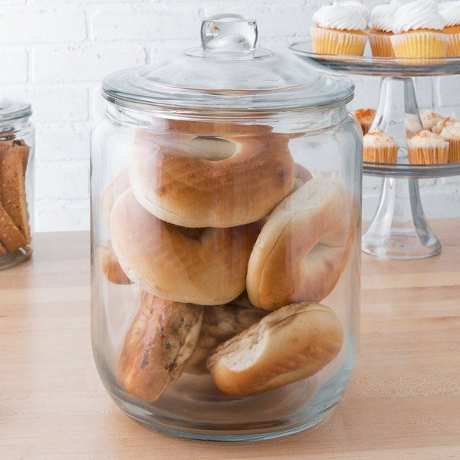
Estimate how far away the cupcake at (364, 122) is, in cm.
144.2
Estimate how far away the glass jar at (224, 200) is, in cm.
83.0
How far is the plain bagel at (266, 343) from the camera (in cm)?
82.1
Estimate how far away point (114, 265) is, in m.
0.876
